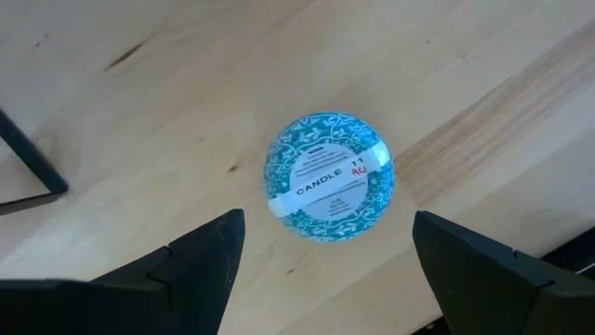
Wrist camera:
from the fingertips, is the pale blue patterned round holder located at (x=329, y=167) under 1 centimetre away
[A] No
[B] Yes
=> A
